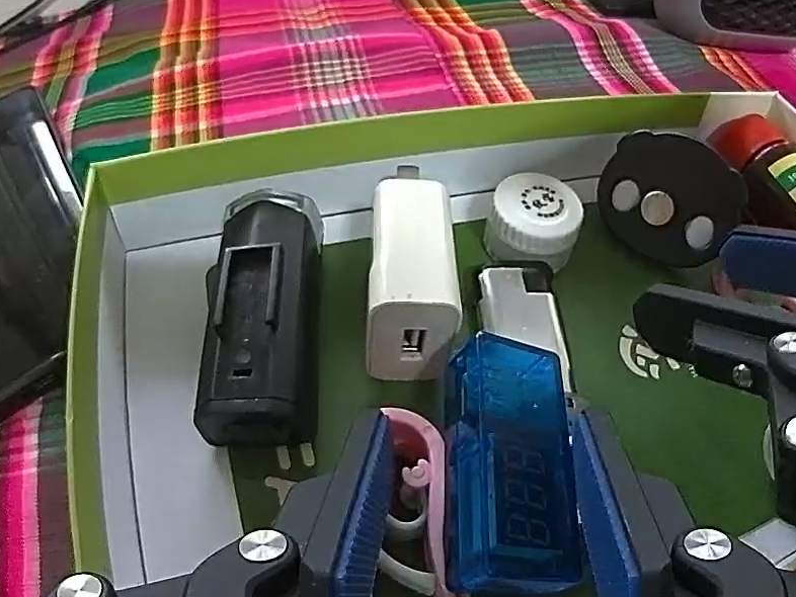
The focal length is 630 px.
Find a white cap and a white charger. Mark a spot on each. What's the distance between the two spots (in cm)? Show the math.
White cap: at (536, 216), depth ≈ 17.5 cm
White charger: at (414, 286), depth ≈ 13.3 cm
Difference across the image ≈ 3.5 cm
Depth difference = 17.5 − 13.3 = 4.2 cm
Straight-line distance = √(difference across the image² + depth difference²) = √(3.5² + 4.2²) = 5.5 cm
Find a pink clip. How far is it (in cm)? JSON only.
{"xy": [419, 476], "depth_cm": 12.7}
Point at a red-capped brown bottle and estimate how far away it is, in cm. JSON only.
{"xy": [794, 180], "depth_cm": 19.2}
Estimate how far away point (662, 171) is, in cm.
18.8
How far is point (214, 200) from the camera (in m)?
0.17
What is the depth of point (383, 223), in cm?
14.5
